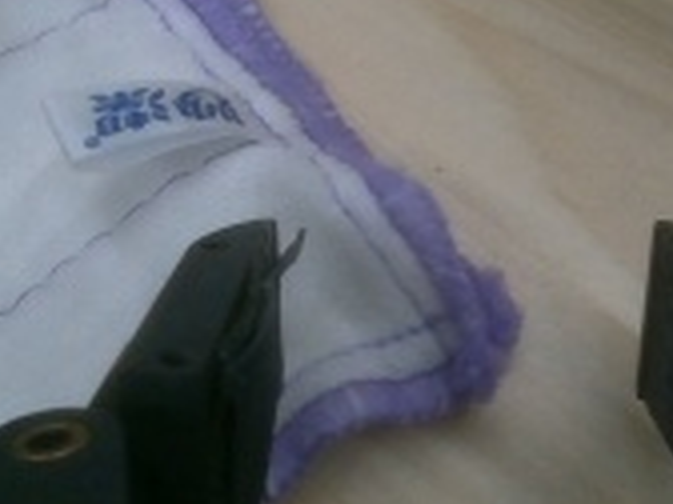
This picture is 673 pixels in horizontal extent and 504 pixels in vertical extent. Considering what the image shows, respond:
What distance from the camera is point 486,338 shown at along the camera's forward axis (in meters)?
0.119

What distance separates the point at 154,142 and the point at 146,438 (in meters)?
0.057

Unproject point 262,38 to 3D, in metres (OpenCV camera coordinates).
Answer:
(-0.012, -0.035, 0.143)

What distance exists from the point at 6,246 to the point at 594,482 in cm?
8.4

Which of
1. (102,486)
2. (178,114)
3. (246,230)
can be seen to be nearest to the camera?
(102,486)

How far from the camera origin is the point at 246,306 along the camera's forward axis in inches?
3.20

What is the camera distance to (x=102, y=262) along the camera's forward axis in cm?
11.3

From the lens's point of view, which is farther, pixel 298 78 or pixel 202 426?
pixel 298 78

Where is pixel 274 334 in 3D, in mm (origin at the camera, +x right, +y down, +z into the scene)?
(-6, 8, 85)

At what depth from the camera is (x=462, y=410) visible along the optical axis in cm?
12.1

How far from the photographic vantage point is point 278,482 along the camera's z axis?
11.9cm

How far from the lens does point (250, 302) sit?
8.2 cm

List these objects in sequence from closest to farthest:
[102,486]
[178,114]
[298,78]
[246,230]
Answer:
[102,486]
[246,230]
[178,114]
[298,78]

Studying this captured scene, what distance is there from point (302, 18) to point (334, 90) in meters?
0.015

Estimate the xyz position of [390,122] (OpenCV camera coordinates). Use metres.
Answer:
(0.009, -0.021, 0.137)

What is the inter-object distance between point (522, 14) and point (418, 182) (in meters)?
0.035

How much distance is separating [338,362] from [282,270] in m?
0.014

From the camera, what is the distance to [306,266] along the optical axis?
0.101 metres

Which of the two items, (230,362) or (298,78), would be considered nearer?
(230,362)

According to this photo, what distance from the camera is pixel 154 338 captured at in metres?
0.074

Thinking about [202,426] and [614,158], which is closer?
[202,426]

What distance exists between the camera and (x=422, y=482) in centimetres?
11.9

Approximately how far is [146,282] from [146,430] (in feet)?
0.139
